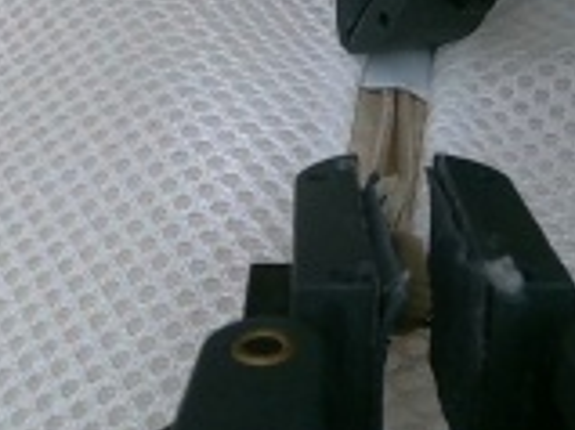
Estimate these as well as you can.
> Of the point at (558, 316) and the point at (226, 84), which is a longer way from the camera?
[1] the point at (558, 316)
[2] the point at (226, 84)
2
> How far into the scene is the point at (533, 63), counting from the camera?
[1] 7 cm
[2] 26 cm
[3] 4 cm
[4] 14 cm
4
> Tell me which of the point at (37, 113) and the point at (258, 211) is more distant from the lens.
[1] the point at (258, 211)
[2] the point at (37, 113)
2
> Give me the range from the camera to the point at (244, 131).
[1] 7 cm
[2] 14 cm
2
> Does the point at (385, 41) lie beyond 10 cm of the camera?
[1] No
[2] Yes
2
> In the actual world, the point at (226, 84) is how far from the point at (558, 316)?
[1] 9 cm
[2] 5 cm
1
